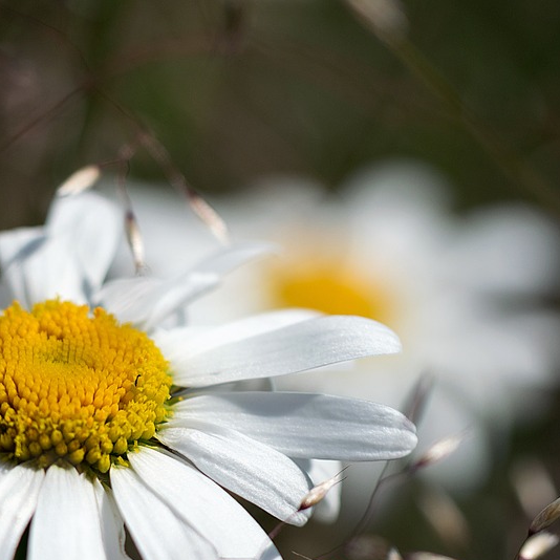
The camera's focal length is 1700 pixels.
**Question:** The white petal at (x=272, y=348) from the flower disc florets at (x=59, y=386), distance?
**Answer:** About 15 mm

**Question:** Estimate how far from the lens the white petal at (x=272, y=348) is.
**Answer:** About 112 mm

**Question:** At what distance from the camera does the flower disc florets at (x=59, y=386) appear?
**Answer:** About 108 mm

**Question:** Calculate the distance from the surface at (x=7, y=382) to the surface at (x=129, y=360).
**Answer:** About 9 mm

